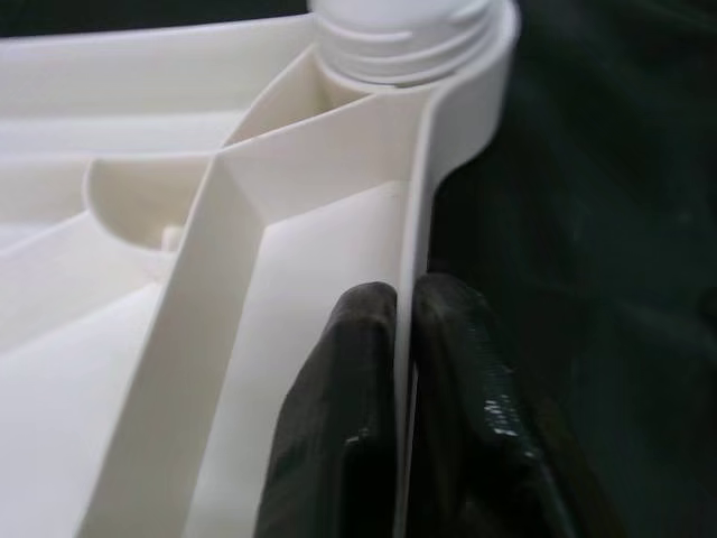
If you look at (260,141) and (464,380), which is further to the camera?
(260,141)

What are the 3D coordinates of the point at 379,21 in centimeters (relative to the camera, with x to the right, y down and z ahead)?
(0.4, -6.1, 11.1)

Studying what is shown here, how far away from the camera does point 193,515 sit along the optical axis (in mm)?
107

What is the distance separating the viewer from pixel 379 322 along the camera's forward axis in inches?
2.85

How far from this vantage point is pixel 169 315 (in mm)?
113

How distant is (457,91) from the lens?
0.120 m

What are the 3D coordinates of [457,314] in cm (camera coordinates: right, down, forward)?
(1.5, 0.7, 7.2)

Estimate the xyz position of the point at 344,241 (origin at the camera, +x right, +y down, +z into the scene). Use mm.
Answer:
(-5, -8, 137)

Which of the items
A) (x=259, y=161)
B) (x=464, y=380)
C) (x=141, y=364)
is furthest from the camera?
(x=259, y=161)

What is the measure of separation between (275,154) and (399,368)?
8.2cm

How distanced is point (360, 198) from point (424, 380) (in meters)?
0.079

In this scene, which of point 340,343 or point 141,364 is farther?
point 141,364

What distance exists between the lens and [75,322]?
0.503ft

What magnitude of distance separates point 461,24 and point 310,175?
0.193ft

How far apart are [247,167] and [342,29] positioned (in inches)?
1.87

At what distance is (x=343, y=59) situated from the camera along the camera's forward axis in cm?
12.3

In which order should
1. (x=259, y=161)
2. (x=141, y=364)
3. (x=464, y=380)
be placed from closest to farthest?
(x=464, y=380), (x=141, y=364), (x=259, y=161)

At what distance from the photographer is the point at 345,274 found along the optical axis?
131 millimetres

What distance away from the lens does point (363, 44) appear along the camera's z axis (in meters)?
0.116

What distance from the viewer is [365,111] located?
0.398 feet

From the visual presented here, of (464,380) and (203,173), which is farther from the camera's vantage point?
(203,173)

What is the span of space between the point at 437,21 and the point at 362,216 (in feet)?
0.185

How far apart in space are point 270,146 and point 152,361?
6.8 cm
